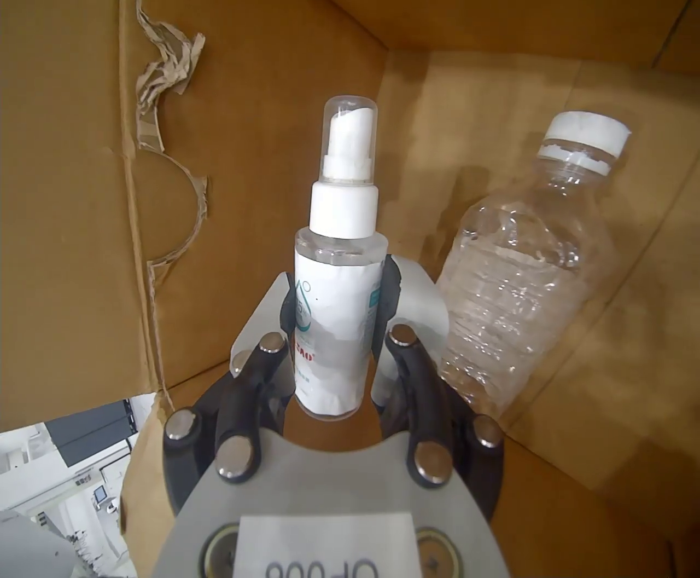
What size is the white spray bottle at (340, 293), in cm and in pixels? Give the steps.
Real size ≈ 13.6 cm
Endpoints: (337, 419), (345, 96)
Size in the image = √((345 - 337)² + (419 - 96)²) = 323 px
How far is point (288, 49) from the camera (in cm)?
12.8
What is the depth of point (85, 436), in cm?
327.5
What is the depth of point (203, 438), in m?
0.065
